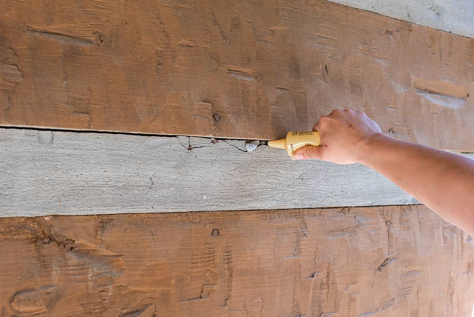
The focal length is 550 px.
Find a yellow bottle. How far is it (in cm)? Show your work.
Position in the image: (296, 141)
Opposite edges: (268, 145), (319, 136)
Size in pixels = sqrt((319 - 268)^2 + (145 - 136)^2) = 52 px
Actual size ≈ 10.0 cm
Distance = focal length * actual size / size in pixels = 550 * 10.0 / 52 = 105.8 cm
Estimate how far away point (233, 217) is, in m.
1.077
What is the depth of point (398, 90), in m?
1.252
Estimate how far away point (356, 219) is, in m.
1.195
